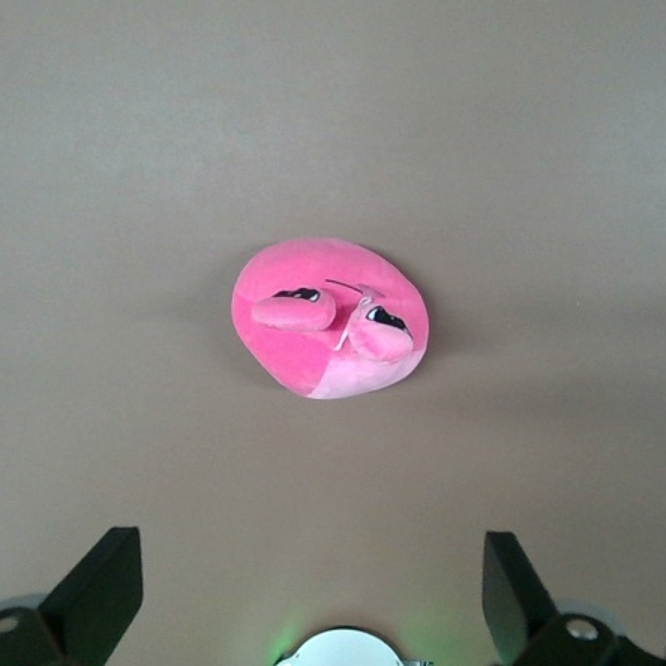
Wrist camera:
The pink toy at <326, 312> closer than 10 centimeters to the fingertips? No.
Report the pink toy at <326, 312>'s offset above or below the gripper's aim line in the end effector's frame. 6.5 centimeters up.
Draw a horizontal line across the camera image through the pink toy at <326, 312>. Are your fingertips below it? Yes.
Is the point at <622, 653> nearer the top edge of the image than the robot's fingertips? No.
